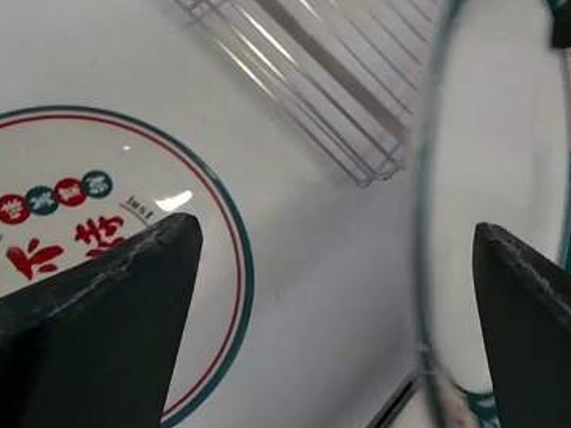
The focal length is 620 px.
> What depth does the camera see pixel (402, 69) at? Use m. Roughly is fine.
0.58
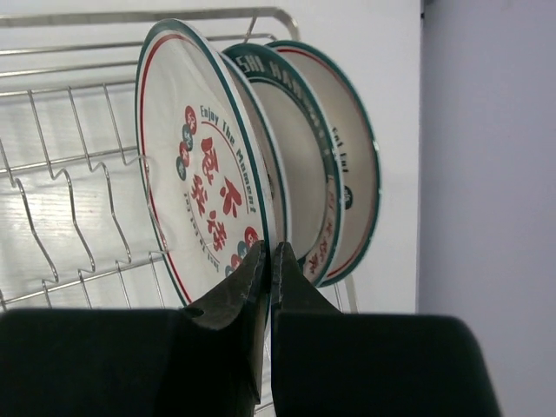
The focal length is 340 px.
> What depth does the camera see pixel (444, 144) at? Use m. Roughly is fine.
0.49
